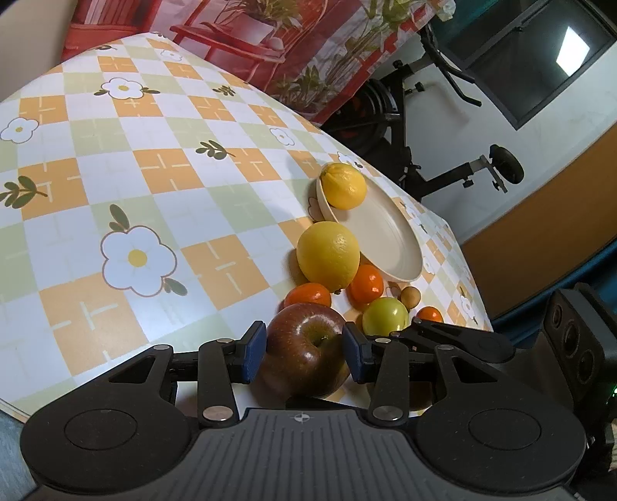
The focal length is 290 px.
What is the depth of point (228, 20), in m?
0.59
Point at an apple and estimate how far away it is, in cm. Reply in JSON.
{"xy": [303, 362], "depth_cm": 14.4}
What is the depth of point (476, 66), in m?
1.20
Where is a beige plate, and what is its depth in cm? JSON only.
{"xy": [386, 239], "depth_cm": 41.1}
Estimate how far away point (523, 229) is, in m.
0.79
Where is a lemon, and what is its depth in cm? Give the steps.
Pixel: (328, 251)
Edges: (299, 239), (357, 269)
Span in the image = sqrt((357 - 299)^2 + (269 - 239)^2) = 65 px
True span: about 5.7 cm
Depth = focal length * true span / span in the image = 290 * 5.7 / 65 = 25.4 cm
